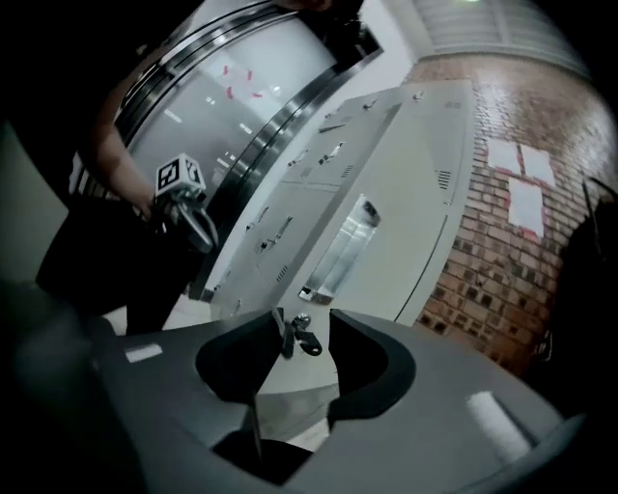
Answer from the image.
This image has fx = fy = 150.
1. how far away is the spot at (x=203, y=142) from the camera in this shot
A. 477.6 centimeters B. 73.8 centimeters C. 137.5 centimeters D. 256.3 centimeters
B. 73.8 centimeters
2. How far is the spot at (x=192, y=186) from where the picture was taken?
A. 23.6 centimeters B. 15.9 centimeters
A. 23.6 centimeters
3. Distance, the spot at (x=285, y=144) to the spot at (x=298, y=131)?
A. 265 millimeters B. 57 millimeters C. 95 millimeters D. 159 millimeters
D. 159 millimeters
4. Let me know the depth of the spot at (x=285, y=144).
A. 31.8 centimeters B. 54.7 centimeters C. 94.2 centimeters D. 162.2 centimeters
C. 94.2 centimeters
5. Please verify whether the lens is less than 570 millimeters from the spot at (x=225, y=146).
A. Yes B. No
B. No
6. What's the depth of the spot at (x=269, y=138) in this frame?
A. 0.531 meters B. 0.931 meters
B. 0.931 meters
